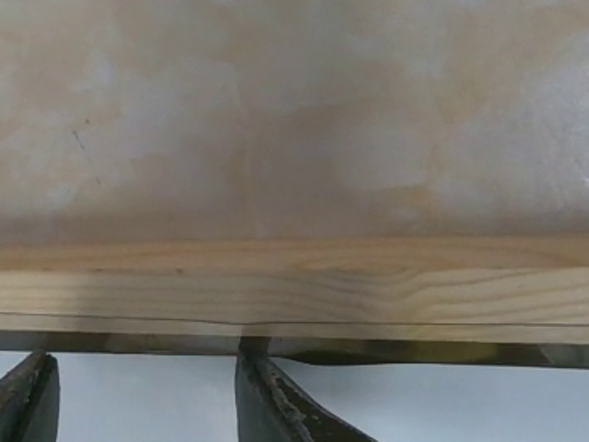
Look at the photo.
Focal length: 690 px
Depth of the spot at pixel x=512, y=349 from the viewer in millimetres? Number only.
138
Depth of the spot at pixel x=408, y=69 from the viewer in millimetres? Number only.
142
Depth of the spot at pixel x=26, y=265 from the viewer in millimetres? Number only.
150
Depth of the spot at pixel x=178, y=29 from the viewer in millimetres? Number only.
146
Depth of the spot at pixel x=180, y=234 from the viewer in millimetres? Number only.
159
